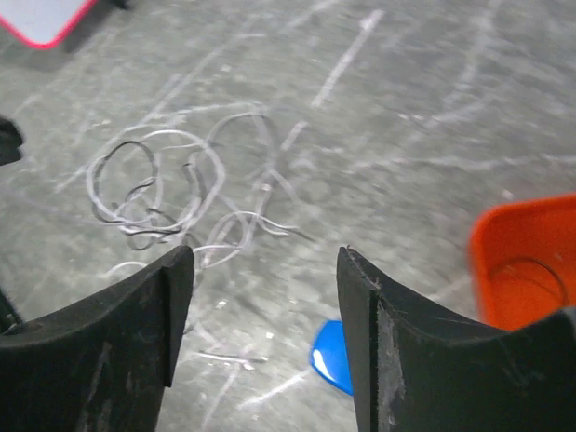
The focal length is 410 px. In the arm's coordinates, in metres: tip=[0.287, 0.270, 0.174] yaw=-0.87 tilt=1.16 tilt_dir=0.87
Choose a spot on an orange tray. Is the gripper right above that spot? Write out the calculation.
Orange tray: pixel (569, 249)
Spot straight below the gripper: (350, 285)
Offset right in the picture ≈ 0.140 m
Offset up in the picture ≈ 0.019 m
Picture right, in the arm's axes = (cos(yaw), sin(yaw)) = (cos(-0.87), sin(-0.87)) = (0.645, -0.764)
Picture up, in the arm's axes = (-sin(yaw), cos(yaw)) = (0.764, 0.645)
Move = offset right × picture right + offset up × picture up = 0.140 × (0.645, -0.764) + 0.019 × (0.764, 0.645) = (0.105, -0.095) m
Goal = tip + move = (0.287, 0.270) + (0.105, -0.095) = (0.392, 0.175) m
Distance to move = √(0.105² + (-0.095)²) = 0.142 m
Lined up (within 0.02 m)? 0.142 ≥ 0.02, so no
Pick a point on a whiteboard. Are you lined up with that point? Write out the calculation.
Whiteboard: pixel (38, 10)
Spot straight below the gripper: (350, 285)
Offset right in the picture ≈ -0.312 m
Offset up in the picture ≈ 0.291 m
Picture right, in the arm's axes = (cos(yaw), sin(yaw)) = (cos(-0.87), sin(-0.87)) = (0.645, -0.764)
Picture up, in the arm's axes = (-sin(yaw), cos(yaw)) = (0.764, 0.645)
Move = offset right × picture right + offset up × picture up = -0.312 × (0.645, -0.764) + 0.291 × (0.764, 0.645) = (0.021, 0.426) m
Goal = tip + move = (0.287, 0.270) + (0.021, 0.426) = (0.308, 0.696) m
Distance to move = √(0.021² + 0.426²) = 0.427 m
Lined up (within 0.02 m)? 0.427 ≥ 0.02, so no
